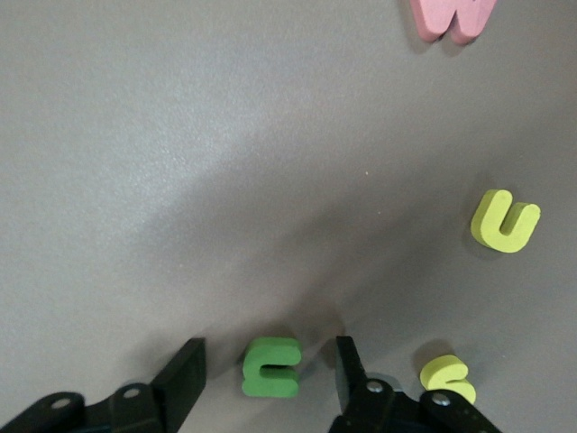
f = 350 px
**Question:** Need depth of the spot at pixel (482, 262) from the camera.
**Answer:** Roughly 0.153 m from the viewpoint.

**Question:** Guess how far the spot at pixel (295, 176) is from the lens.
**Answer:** About 0.143 m from the camera.

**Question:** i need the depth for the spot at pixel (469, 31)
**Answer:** The depth is 0.135 m.

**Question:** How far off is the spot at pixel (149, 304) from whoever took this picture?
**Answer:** It's about 0.145 m away.

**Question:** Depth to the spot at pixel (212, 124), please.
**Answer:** Roughly 0.139 m from the viewpoint.

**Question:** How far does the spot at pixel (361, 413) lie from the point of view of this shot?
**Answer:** Maybe 0.096 m.

